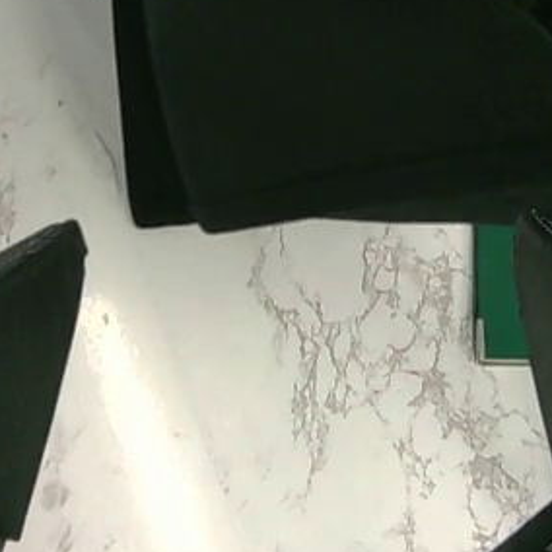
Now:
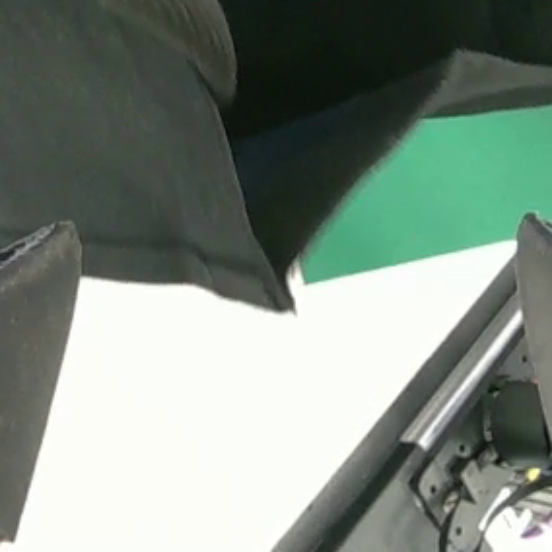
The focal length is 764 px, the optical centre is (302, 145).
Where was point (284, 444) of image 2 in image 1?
[434, 518]
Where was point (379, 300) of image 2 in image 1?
hidden
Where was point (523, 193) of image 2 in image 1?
out of view
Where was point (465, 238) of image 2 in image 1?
out of view
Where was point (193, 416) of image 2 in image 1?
[354, 464]
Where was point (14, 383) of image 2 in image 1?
on the gripper
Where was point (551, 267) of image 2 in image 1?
on the gripper
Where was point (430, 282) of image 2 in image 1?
out of view
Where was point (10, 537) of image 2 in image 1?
on the gripper
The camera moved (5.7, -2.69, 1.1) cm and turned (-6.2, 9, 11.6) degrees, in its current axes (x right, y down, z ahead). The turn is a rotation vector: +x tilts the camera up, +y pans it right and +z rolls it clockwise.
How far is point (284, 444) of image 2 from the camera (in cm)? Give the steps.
In image 1: (434, 518)
Lens distortion: small
With the camera's turn undone = (434, 518) rotated by (6.2, -9, -11.6) degrees = (370, 395)
Parallax in x = 370 - 284 = 86 px
Pixels from centre = 370 - 302 = 68 px
Depth = (focal length * move right - pixels from centre * move ahead) / parallax = (764 * 5.7 - 68 * 1.1) / 86 = (4354.8 - 74.8) / 86 = 4280 / 86 = 49.8 cm
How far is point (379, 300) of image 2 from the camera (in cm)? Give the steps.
In image 1: hidden, so can't triangulate
Depth by eye ~ 55.8 cm
